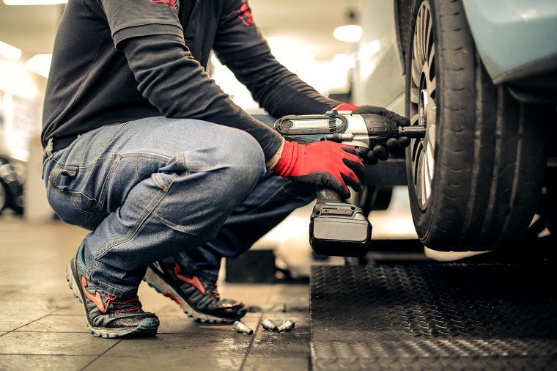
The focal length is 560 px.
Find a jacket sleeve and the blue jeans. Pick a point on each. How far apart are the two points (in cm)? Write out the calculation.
Jacket sleeve: at (187, 88), depth ≈ 107.6 cm
Blue jeans: at (167, 196), depth ≈ 104.9 cm
Difference in the image plane ≈ 21.0 cm
Depth difference = 107.6 − 104.9 = 2.7 cm
Straight-line distance = √(difference in the image plane² + depth difference²) = √(21.0² + 2.7²) = 21.2 cm
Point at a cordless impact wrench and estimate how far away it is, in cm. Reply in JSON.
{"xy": [330, 204], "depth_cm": 107.9}
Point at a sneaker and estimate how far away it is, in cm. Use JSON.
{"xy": [193, 293], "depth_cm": 126.9}
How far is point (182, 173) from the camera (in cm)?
106.4
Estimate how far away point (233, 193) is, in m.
1.073
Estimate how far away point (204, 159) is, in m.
1.053
